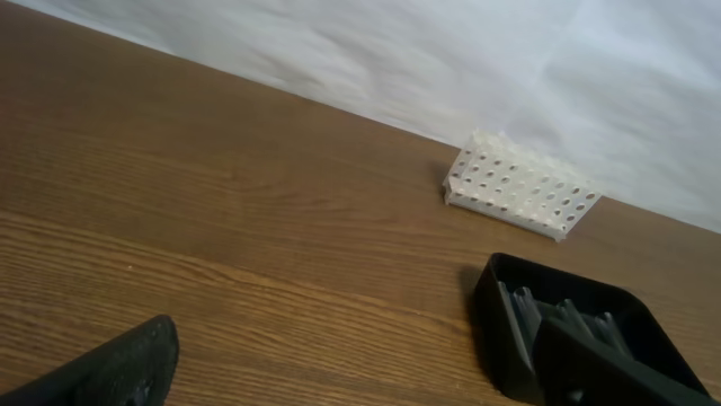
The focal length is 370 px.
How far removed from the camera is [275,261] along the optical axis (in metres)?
0.319

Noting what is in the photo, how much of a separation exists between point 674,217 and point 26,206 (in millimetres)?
997

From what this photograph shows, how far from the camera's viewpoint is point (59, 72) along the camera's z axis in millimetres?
433

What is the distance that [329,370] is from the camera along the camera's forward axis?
0.851 feet

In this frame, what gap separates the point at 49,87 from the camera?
0.406 metres

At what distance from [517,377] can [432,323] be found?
0.078m

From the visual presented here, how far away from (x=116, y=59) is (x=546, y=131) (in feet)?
2.222

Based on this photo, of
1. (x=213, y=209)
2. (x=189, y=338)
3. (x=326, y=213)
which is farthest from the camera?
(x=326, y=213)

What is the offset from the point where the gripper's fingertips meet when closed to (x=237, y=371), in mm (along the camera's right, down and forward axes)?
(-77, 74, 142)

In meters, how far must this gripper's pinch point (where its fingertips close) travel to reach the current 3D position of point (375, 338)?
0.208

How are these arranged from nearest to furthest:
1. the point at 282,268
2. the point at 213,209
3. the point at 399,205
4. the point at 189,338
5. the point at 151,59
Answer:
the point at 189,338
the point at 282,268
the point at 213,209
the point at 399,205
the point at 151,59

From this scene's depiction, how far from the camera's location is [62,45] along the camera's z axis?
481 millimetres

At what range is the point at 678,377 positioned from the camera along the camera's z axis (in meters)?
0.321

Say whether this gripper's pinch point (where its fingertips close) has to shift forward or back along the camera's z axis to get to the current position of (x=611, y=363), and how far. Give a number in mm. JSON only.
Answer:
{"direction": "back", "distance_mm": 27}

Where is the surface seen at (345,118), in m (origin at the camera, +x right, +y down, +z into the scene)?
(-0.013, -0.137, 0.590)

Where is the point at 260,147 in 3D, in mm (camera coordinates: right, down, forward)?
(-114, -70, 449)

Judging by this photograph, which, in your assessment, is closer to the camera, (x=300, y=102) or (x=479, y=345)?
(x=479, y=345)

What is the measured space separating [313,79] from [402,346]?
1.467ft

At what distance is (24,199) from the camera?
0.938ft

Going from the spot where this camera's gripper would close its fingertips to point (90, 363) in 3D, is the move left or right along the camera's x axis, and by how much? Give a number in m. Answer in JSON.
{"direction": "left", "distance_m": 0.052}

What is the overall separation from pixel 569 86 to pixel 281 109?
17.96 inches

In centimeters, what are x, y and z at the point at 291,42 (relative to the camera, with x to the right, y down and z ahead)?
(-9.6, -24.8, 55.8)

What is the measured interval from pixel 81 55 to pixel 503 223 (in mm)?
606

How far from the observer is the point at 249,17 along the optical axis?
53.9 cm

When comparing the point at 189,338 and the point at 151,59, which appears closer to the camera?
the point at 189,338

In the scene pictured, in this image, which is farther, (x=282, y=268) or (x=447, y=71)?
(x=447, y=71)

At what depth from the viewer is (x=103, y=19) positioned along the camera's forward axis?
0.549 m
